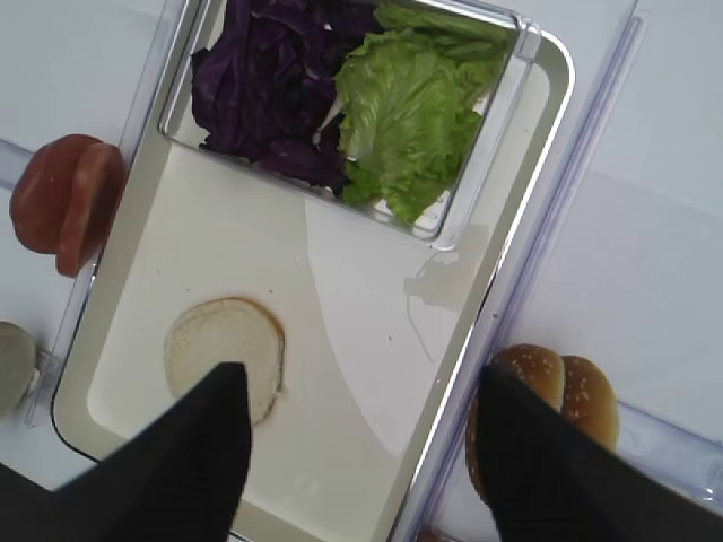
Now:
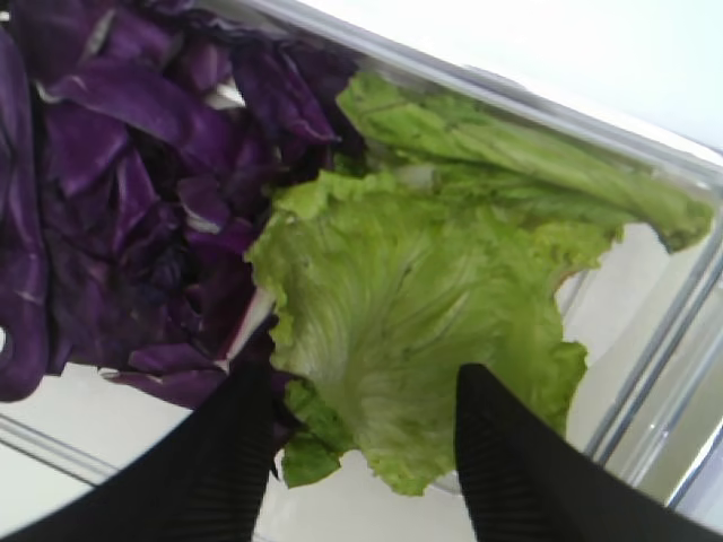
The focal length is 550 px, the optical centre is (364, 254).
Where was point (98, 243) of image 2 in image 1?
[267, 79]
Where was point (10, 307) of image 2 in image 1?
[222, 110]
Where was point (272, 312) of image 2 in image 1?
[341, 112]
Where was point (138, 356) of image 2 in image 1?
[275, 143]
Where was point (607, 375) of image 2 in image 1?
[502, 154]
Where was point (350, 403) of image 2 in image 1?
[376, 159]
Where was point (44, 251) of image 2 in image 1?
[243, 83]
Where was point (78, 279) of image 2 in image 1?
[255, 98]
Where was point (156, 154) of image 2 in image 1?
[296, 39]
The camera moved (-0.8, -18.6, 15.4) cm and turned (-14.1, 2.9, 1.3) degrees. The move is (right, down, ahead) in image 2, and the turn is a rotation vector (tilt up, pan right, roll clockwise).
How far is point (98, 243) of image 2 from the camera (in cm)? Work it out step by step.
Same point in image 1: (267, 79)
Lens distortion: small
With the camera's turn undone = (267, 79) rotated by (14.1, -2.9, -1.3) degrees = (218, -86)
Shift in y = -86 - 243 = -329 px
Pixels from centre = -86 - 254 = -340 px
Depth = (focal length × move down - pixels from centre × move ahead) / shift = (550 × (-18.6) - (-340) × 15.4) / (-329) = (-10230 - (-5236)) / (-329) = -4994 / (-329) = 15.2 cm
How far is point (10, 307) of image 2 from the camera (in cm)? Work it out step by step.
Same point in image 1: (222, 110)
Lens distortion: small
With the camera's turn undone = (222, 110) rotated by (14.1, -2.9, -1.3) degrees = (170, -48)
Shift in y = -48 - 307 = -355 px
Pixels from centre = -48 - 254 = -302 px
Depth = (focal length × move down - pixels from centre × move ahead) / shift = (550 × (-18.6) - (-302) × 15.4) / (-355) = (-10230 - (-4650.8)) / (-355) = -5579.2 / (-355) = 15.7 cm
